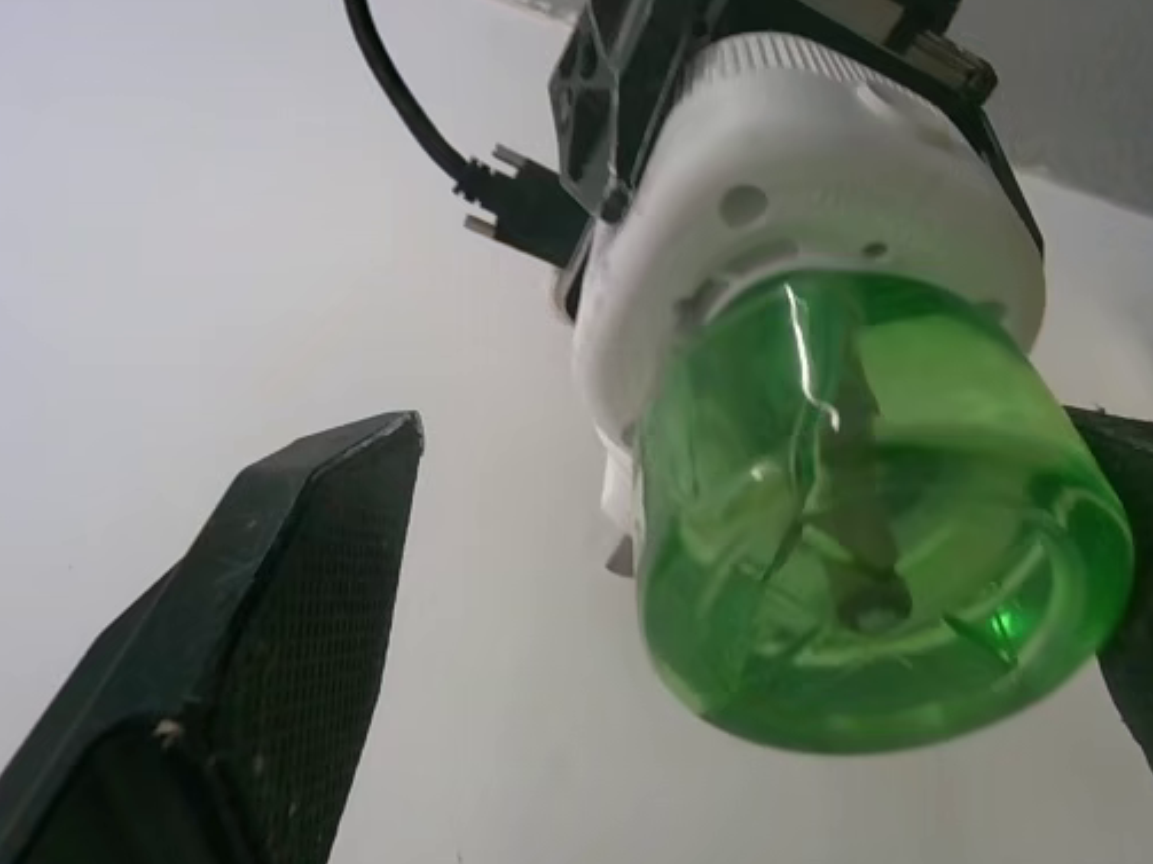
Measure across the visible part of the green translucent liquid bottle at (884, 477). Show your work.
Physical span ≈ 5.0 cm
Edge pixels: (884, 278), (884, 748)
Span in pixels = 748 − 278 = 470 px
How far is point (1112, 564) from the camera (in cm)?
7.7
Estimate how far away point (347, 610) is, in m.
0.077
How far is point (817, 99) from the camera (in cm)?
10.5
